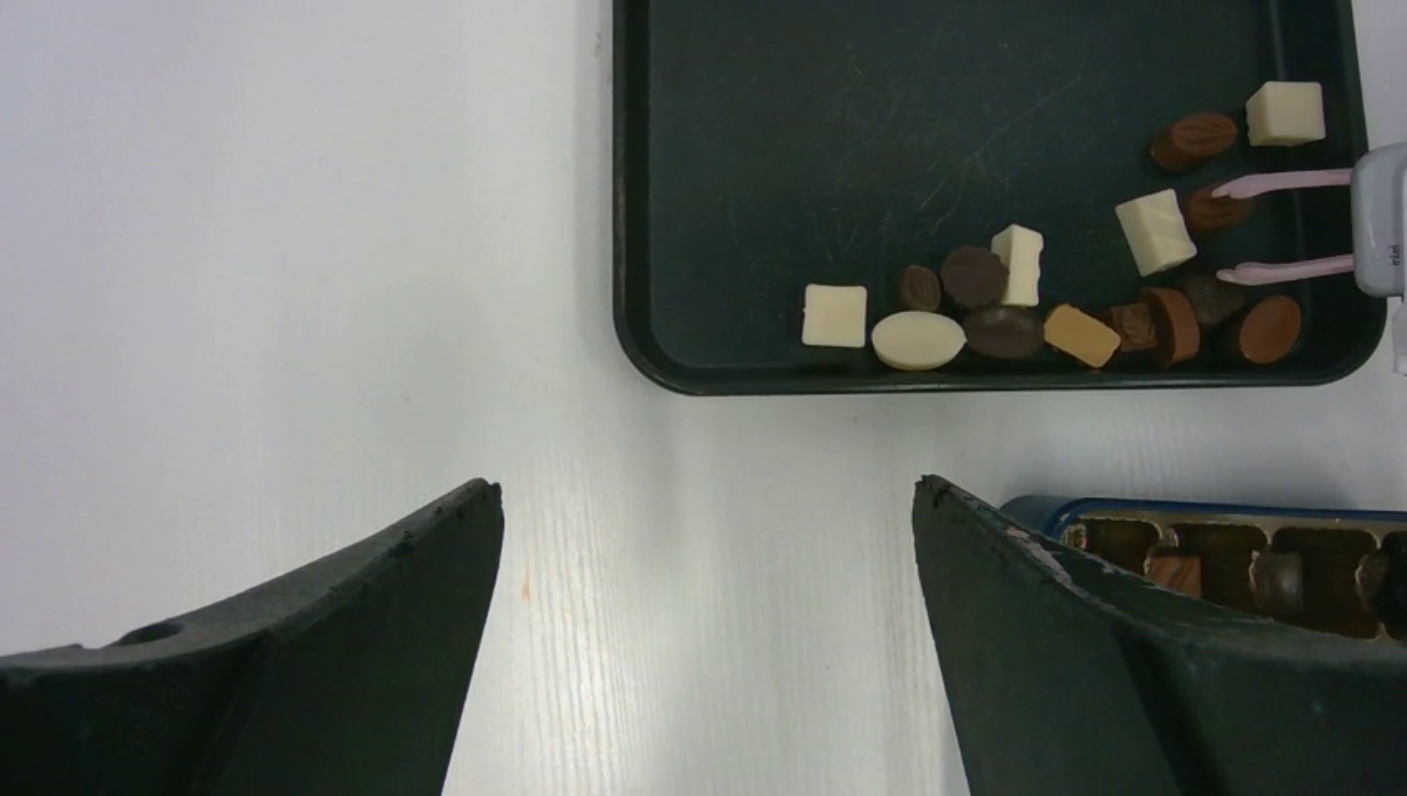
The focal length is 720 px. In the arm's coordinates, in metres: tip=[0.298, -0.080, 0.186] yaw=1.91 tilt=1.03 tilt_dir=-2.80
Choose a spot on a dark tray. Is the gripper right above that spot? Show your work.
Dark tray: pixel (847, 131)
Spot straight below the gripper: (709, 499)
Gap right in the image ~ 0.067 m
Gap up in the image ~ 0.175 m
Image right, in the arm's axes = (cos(yaw), sin(yaw)) = (cos(1.91), sin(1.91)) = (-0.333, 0.943)
Image up, in the arm's axes = (-sin(yaw), cos(yaw)) = (-0.943, -0.333)
Move = gap right * image right + gap up * image up = 0.067 * (-0.333, 0.943) + 0.175 * (-0.943, -0.333) = (-0.187, 0.005) m
Goal = tip + move = (0.298, -0.080) + (-0.187, 0.005) = (0.111, -0.075) m
Distance to move = sqrt((-0.187)**2 + 0.005**2) = 0.187 m
Lined up (within 0.02 m)? 0.187 >= 0.02, so no
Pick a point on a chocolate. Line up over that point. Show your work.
Chocolate: pixel (1004, 330)
Spot straight below the gripper: (709, 499)
Gap right in the image ~ 0.131 m
Gap up in the image ~ 0.073 m
Image right, in the arm's axes = (cos(yaw), sin(yaw)) = (cos(1.91), sin(1.91)) = (-0.333, 0.943)
Image up, in the arm's axes = (-sin(yaw), cos(yaw)) = (-0.943, -0.333)
Move = gap right * image right + gap up * image up = 0.131 * (-0.333, 0.943) + 0.073 * (-0.943, -0.333) = (-0.112, 0.099) m
Goal = tip + move = (0.298, -0.080) + (-0.112, 0.099) = (0.186, 0.019) m
Distance to move = sqrt((-0.112)**2 + 0.099**2) = 0.149 m
Already lined up (within 0.02 m)? 0.149 >= 0.02, so no
